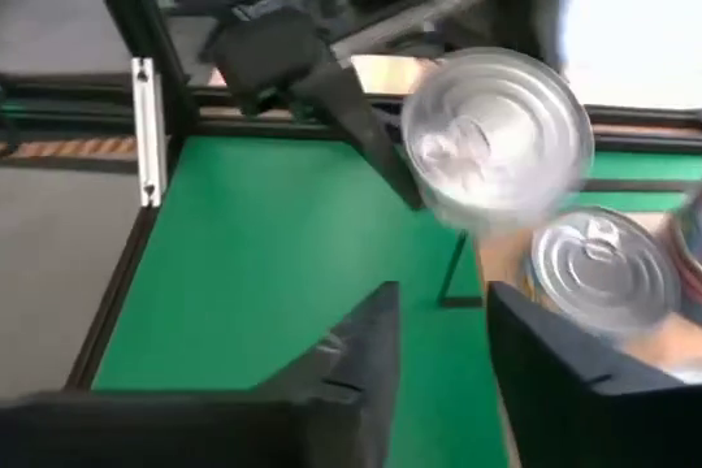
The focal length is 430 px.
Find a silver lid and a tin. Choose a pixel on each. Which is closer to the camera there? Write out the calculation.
Silver lid: pixel (605, 272), depth: about 24.3 cm
Tin: pixel (495, 122), depth: about 20.5 cm
Comparison: 20.5 < 24.3
Closer: tin
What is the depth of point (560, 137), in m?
0.204
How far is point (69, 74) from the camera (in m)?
0.566
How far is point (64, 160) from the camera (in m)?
0.497
